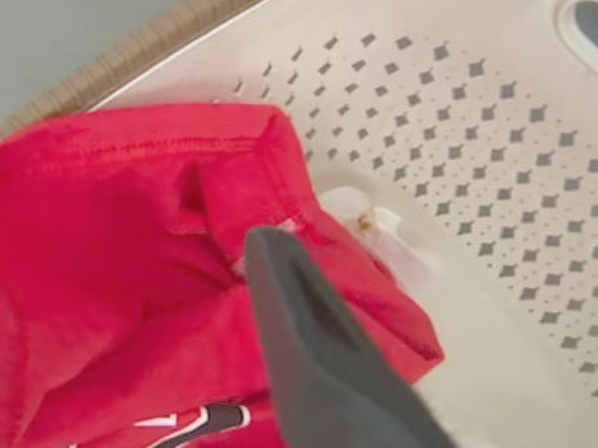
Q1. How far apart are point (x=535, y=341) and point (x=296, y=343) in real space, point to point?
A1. about 27.2cm

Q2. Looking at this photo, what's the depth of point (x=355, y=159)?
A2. about 33.4cm

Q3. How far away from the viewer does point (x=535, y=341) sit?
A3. about 34.1cm

